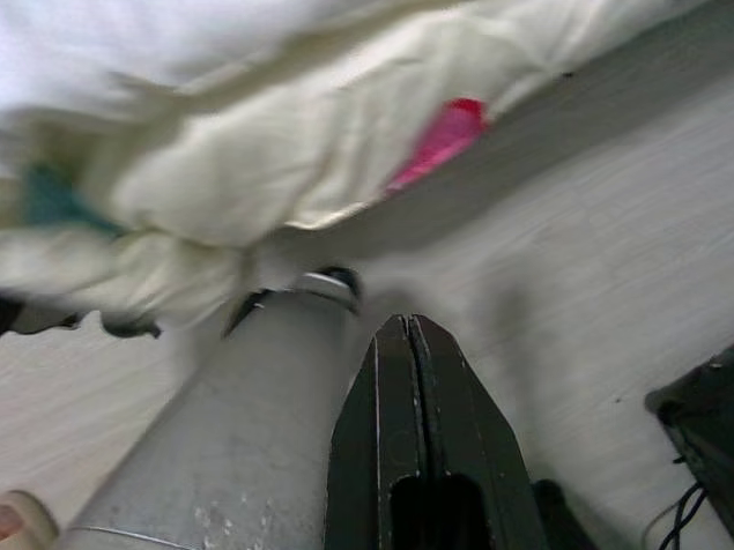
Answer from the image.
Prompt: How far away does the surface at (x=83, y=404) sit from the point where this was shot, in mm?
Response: 629 mm

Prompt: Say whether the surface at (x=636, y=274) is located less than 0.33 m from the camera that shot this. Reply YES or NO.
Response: NO

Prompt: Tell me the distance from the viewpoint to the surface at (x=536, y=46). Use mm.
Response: 235 mm

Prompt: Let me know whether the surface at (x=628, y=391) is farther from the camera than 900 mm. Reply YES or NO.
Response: NO

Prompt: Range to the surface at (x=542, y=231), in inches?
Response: 26 in

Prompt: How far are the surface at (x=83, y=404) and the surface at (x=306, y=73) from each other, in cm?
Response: 62 cm

